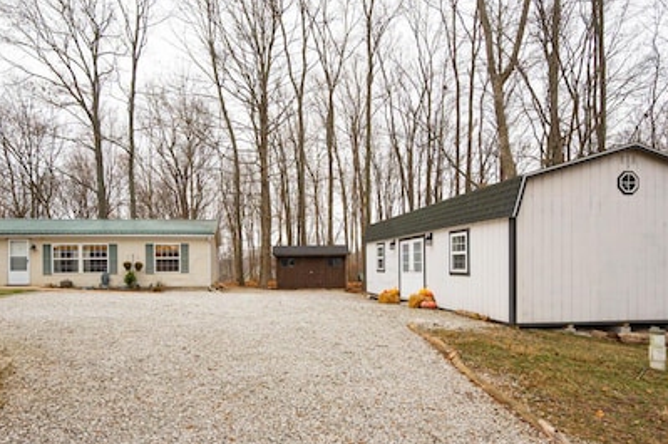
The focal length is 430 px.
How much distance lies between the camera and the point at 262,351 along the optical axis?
6.16m

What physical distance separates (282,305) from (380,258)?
19.4 feet

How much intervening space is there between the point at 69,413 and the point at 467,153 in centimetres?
2200

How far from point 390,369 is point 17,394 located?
14.0 feet

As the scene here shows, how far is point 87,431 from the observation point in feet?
10.9

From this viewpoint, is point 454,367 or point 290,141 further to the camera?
point 290,141

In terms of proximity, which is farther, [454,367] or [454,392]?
[454,367]

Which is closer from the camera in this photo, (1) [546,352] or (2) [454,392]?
(2) [454,392]

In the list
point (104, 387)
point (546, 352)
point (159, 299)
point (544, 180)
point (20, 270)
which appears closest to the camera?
point (104, 387)

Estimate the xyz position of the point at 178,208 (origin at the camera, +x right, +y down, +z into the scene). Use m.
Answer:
(-10.89, -0.82, 29.25)

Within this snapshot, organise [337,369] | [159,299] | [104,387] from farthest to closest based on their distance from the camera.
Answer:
[159,299] > [337,369] > [104,387]

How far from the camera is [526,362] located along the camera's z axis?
5.99 metres

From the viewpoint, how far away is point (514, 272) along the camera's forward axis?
926 cm

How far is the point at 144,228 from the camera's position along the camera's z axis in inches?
722

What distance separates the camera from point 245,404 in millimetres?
4109

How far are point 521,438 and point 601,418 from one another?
3.48 ft

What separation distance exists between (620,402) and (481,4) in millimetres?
13397

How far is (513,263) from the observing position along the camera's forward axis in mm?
9267

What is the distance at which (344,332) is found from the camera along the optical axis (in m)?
7.82

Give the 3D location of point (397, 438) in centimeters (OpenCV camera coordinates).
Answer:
(53, 184, 355)

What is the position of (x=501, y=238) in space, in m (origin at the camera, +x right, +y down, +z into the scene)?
(3.53, 0.43, 9.67)

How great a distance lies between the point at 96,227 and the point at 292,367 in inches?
641

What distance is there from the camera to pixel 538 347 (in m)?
7.04
